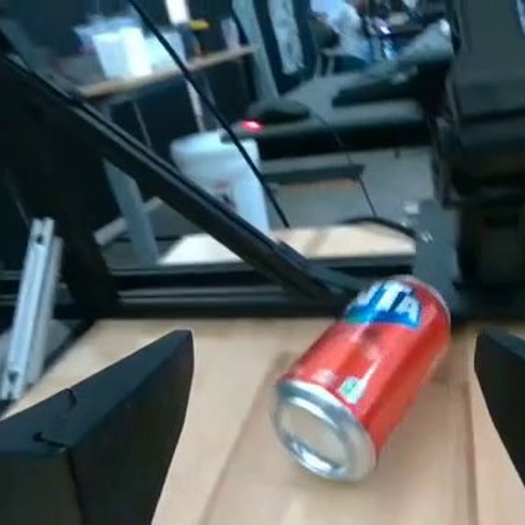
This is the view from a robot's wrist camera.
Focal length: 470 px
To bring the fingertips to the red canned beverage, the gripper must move 17 millimeters to the right, 76 millimeters down and 94 millimeters forward.
